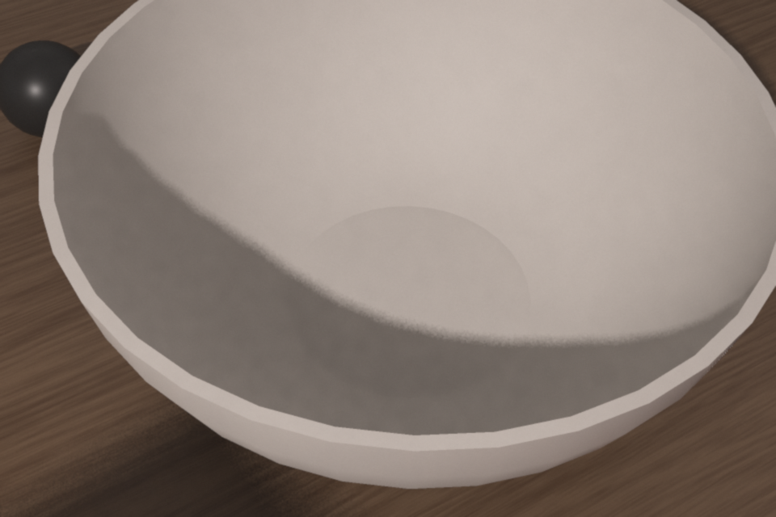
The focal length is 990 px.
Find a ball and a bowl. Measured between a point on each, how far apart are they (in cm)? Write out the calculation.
Ball: at (33, 82), depth ≈ 28.6 cm
Bowl: at (415, 221), depth ≈ 28.2 cm
Difference across the image ≈ 11.7 cm
Depth difference = 28.6 - 28.2 = 0.4 cm
Total distance = √(difference across the image² + depth difference²) = √(11.7² + 0.4²) = 11.7 cm
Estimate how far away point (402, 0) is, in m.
0.28
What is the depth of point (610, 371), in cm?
23.3
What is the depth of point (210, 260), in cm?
25.9
